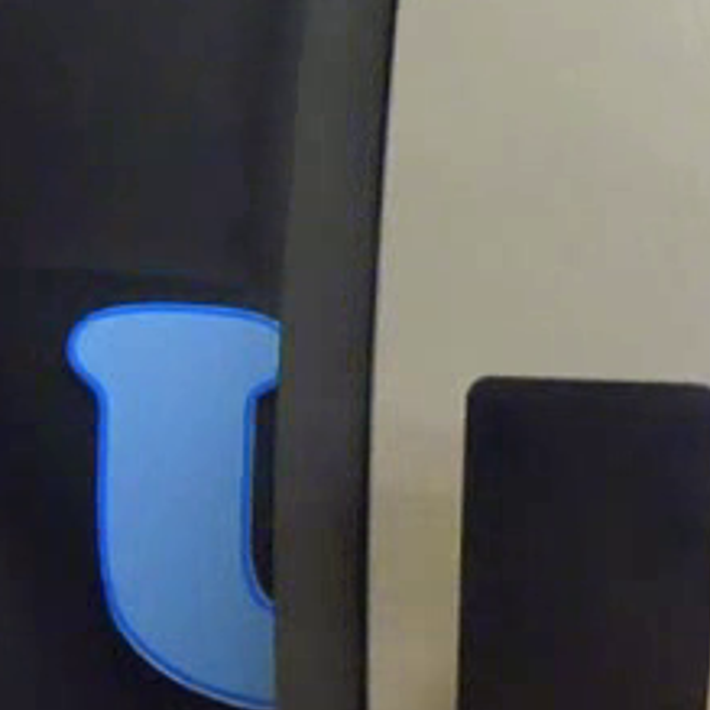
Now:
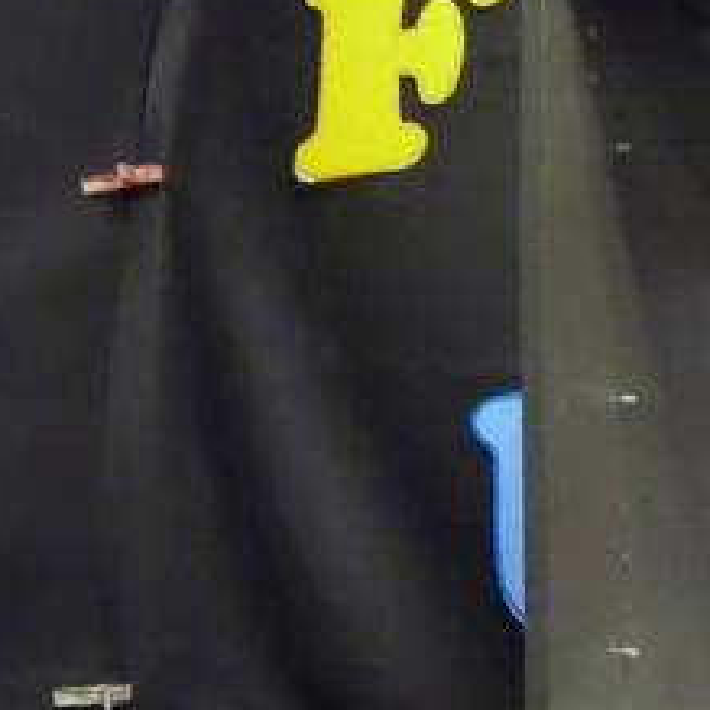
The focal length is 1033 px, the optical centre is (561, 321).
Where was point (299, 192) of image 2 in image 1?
out of view
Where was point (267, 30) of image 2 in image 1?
out of view
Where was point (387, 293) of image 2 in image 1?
out of view
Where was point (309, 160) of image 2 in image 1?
out of view
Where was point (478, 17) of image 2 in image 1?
out of view
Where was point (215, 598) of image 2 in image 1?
out of view
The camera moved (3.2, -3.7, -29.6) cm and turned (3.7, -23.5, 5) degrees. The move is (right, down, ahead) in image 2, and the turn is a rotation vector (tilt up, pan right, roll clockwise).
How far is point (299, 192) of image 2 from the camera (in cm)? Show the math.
Same point in image 1: out of view, so can't triangulate
Estimated depth ~ 109.6 cm
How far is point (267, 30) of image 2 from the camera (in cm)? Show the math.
Same point in image 1: out of view, so can't triangulate
Estimated depth ~ 115.5 cm
